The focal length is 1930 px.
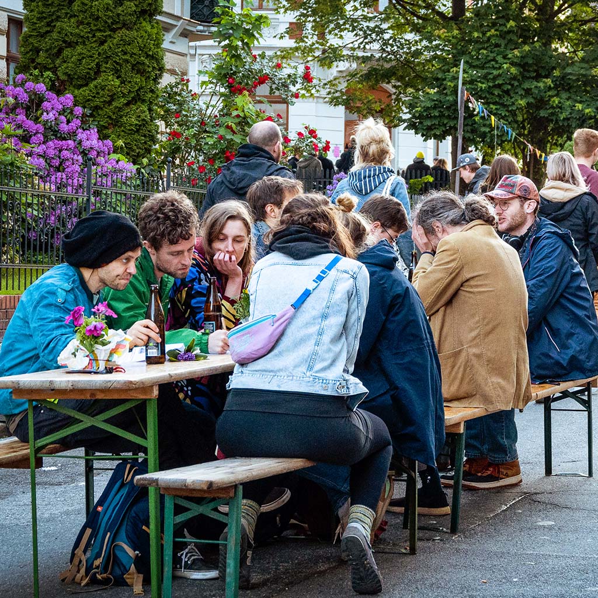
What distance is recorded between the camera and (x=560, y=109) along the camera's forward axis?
40416 millimetres

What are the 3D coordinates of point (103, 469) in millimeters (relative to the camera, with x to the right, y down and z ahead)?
(-982, 856, 9718)

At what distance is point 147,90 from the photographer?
31.1 metres

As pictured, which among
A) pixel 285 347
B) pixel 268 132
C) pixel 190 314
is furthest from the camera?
pixel 268 132

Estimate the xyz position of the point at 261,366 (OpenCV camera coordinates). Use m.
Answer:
(-0.15, 0.28, 7.91)

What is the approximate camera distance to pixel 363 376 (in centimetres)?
917

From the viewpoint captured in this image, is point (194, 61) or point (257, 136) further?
point (194, 61)

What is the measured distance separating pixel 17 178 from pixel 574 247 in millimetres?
9792

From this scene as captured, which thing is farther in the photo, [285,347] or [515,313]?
[515,313]

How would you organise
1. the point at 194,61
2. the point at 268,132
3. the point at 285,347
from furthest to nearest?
the point at 194,61
the point at 268,132
the point at 285,347

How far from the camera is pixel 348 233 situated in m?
8.71

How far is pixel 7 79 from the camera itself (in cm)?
2923

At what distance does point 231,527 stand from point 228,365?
4.86ft

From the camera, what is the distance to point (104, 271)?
888 cm

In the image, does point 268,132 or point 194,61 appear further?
point 194,61

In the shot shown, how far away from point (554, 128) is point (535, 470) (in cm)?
2963

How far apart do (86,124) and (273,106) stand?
34.7 metres

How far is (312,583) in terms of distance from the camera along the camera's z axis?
28.5 feet

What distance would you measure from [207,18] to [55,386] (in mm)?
40117

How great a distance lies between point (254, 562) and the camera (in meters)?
9.30

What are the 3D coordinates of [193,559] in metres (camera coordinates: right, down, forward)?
(-0.49, 1.21, 9.01)

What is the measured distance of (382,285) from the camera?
29.9 feet

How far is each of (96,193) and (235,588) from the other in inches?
591
